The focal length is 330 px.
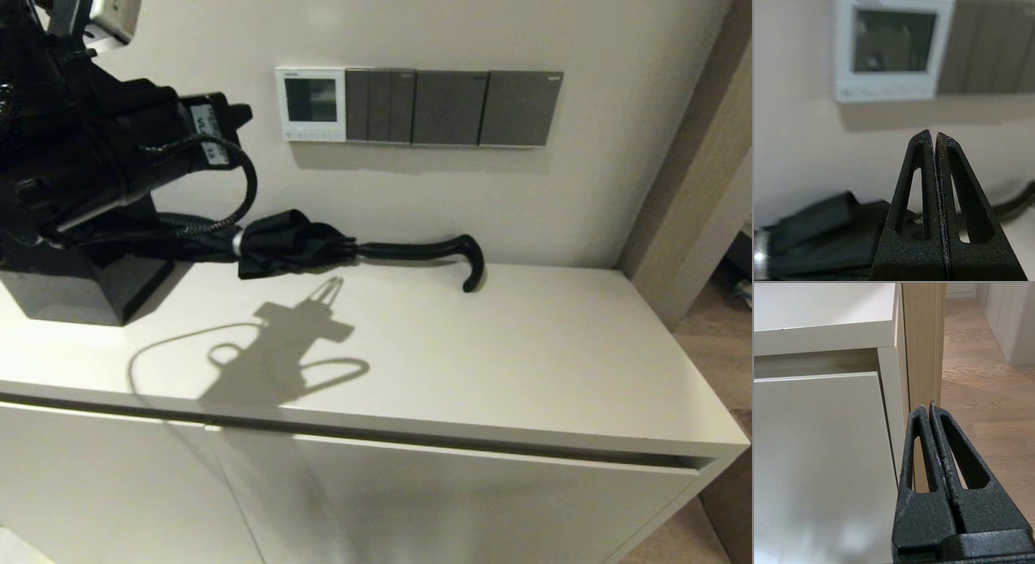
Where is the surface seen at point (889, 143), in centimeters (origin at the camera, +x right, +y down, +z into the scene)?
(-0.4, 0.3, 33.0)

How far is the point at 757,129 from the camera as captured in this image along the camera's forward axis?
10.97 inches

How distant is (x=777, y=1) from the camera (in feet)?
0.74

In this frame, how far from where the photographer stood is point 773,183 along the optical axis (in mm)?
317

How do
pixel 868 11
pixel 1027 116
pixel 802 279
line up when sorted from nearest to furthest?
pixel 868 11
pixel 802 279
pixel 1027 116

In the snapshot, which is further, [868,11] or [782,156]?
[782,156]

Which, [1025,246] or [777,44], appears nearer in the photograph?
[777,44]

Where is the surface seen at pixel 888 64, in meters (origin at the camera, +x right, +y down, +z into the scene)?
(-0.005, -0.059, 0.258)

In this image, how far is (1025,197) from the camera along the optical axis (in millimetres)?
401

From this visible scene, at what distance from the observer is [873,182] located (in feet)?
1.17

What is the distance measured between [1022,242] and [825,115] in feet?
0.91

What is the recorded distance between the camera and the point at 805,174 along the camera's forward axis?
1.056 ft

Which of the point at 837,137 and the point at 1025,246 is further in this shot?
the point at 1025,246

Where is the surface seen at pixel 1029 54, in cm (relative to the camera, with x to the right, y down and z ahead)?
(12.3, -7.8, 29.4)

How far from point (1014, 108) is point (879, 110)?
0.15 metres

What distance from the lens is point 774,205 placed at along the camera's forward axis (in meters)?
0.33

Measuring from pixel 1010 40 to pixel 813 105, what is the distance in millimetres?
177

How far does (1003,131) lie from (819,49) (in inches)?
8.72

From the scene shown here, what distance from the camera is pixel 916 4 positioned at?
237 mm

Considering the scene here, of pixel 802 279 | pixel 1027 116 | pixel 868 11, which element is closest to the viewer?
pixel 868 11

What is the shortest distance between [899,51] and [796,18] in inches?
3.03

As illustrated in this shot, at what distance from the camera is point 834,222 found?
0.29 metres

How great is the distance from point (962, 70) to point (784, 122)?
159 mm
